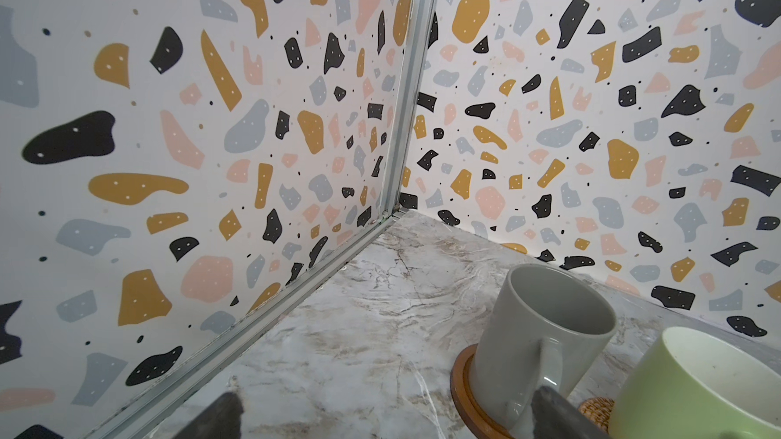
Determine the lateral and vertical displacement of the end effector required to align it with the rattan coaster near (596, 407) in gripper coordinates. 21.5 cm right, then 18.3 cm down
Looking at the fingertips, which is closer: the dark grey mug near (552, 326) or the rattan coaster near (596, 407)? the dark grey mug
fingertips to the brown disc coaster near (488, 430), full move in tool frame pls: 9.0 cm right, then 16.0 cm down, then 9.5 cm forward
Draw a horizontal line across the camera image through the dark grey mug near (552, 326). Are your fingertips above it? no
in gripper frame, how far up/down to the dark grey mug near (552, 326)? 5.2 cm down
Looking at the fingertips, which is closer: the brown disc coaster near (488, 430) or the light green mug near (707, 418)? the brown disc coaster
